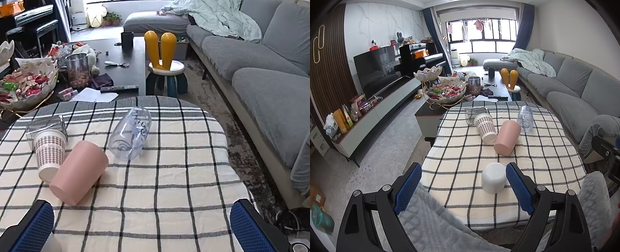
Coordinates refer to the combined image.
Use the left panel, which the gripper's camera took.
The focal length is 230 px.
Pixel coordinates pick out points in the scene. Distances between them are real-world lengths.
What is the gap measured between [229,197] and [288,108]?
62.5 centimetres

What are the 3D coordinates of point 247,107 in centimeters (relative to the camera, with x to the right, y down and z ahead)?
(47.6, -9.9, 108.6)

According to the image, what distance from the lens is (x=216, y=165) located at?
1.474 ft

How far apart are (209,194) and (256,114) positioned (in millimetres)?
675

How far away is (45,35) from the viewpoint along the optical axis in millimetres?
2727

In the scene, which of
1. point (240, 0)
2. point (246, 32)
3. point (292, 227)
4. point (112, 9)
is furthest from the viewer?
point (112, 9)

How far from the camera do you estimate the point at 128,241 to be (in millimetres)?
316

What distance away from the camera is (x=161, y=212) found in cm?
36.2

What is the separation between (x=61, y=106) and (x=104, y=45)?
1042 mm

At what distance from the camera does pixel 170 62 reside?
148.0 centimetres

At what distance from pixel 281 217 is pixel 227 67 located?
0.894 m

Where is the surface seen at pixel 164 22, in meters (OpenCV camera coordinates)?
(0.127, -1.184, 2.396)

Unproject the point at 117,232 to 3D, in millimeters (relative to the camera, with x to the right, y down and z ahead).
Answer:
(-58, 169, 328)

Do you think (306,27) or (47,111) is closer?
(47,111)

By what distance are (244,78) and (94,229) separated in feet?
3.385

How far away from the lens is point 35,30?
2.286 meters

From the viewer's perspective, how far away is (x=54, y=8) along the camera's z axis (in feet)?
9.308

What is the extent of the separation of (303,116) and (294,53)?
2.991 ft

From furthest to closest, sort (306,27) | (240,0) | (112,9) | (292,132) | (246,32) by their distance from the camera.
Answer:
(112,9), (240,0), (246,32), (306,27), (292,132)

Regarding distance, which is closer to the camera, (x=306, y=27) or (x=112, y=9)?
(x=306, y=27)

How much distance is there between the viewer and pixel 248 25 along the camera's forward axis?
73.92 inches

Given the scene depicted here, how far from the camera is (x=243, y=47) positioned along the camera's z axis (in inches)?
58.46

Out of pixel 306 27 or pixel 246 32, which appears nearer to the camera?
pixel 306 27
